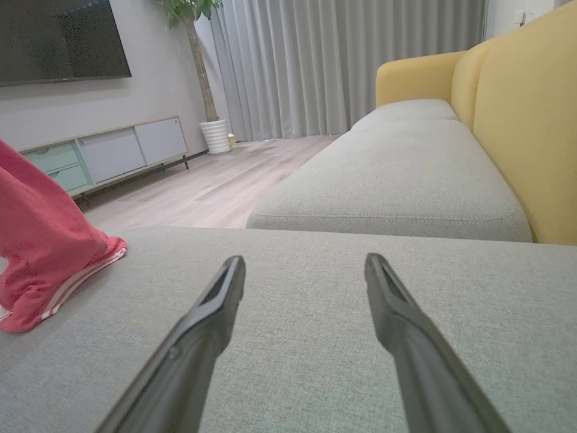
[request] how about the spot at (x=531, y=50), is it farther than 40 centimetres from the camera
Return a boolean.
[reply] true
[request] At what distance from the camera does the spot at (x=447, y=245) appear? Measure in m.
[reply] It's 0.344 metres away.
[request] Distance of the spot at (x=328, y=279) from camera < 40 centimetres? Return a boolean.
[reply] true
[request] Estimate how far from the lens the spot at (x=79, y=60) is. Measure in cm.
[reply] About 232.8 centimetres.
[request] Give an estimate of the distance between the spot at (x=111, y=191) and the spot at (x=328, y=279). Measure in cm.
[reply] That's roughly 279.9 centimetres.
